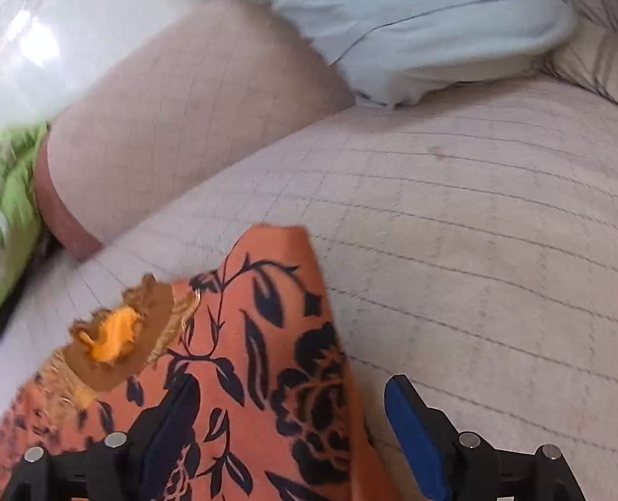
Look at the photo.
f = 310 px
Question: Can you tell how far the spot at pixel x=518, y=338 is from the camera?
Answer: The depth is 11.9 cm.

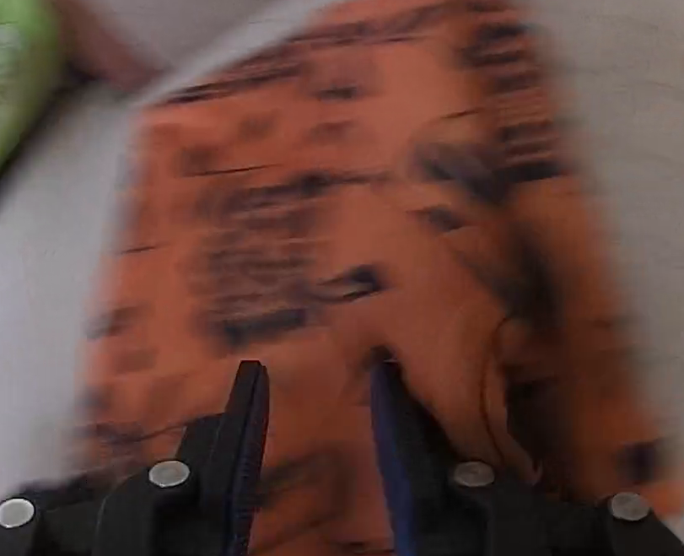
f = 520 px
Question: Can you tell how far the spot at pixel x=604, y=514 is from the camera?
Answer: The depth is 6.6 cm.

